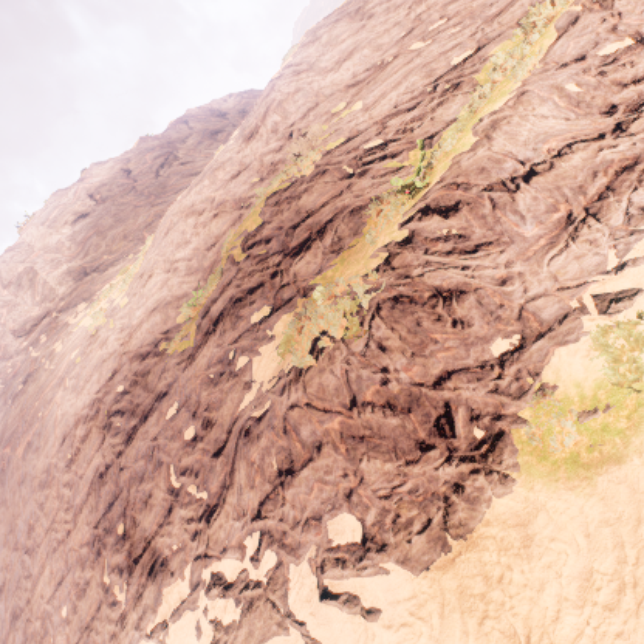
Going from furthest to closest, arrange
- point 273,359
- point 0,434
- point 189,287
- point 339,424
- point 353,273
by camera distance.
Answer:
point 0,434 > point 189,287 > point 273,359 > point 353,273 > point 339,424

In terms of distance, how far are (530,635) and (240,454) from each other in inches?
179

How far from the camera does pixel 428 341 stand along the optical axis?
602cm

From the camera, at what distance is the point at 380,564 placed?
5.27 metres

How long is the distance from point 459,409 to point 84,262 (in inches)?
1175

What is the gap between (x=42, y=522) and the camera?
14814 mm

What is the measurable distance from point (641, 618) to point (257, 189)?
11244 mm

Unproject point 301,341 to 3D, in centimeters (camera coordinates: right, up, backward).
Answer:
(-31, -23, -711)

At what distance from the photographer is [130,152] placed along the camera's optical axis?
38001 mm

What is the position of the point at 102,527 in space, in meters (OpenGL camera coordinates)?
(-4.93, -4.51, -11.53)

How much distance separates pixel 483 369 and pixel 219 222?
1022 cm

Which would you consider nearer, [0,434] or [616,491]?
[616,491]

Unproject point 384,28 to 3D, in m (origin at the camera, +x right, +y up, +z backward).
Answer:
(1.77, 8.30, -13.15)

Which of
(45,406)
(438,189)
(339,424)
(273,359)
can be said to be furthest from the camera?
(45,406)

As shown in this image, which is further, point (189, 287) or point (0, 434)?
point (0, 434)

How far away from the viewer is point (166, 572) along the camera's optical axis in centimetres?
844

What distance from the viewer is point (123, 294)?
16.7 metres

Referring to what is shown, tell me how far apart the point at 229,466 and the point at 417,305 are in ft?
12.9

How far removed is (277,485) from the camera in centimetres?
662

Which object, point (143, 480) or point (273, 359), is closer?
point (273, 359)

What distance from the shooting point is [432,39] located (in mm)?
11154

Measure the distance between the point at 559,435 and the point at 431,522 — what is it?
149 centimetres

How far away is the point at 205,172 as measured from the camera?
51.6 feet
